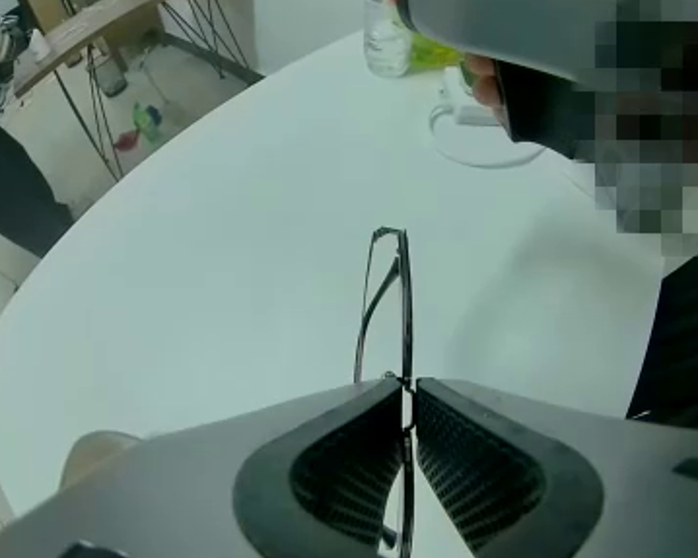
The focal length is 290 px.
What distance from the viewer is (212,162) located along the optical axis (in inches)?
12.70

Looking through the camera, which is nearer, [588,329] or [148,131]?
[588,329]

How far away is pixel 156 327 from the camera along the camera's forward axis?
0.847 ft

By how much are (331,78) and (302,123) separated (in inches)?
4.11

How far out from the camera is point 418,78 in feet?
1.19

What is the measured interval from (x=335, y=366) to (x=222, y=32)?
1912 millimetres

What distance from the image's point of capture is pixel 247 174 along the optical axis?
31.2cm

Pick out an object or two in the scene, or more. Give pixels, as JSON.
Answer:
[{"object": "glasses", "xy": [407, 298]}]

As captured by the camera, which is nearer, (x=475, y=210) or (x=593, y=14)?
(x=593, y=14)

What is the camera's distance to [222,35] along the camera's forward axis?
1.32 meters

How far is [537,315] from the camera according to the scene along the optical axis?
0.23 metres

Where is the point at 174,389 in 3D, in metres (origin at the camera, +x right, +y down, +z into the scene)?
(-0.150, 0.096, 0.238)

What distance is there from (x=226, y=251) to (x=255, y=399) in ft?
0.45

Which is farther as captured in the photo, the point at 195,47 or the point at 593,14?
the point at 195,47

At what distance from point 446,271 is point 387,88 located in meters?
0.28

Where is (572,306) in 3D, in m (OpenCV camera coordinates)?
(0.212, 0.032, 0.234)

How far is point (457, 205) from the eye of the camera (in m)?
0.28

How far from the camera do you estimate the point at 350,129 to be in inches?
12.97
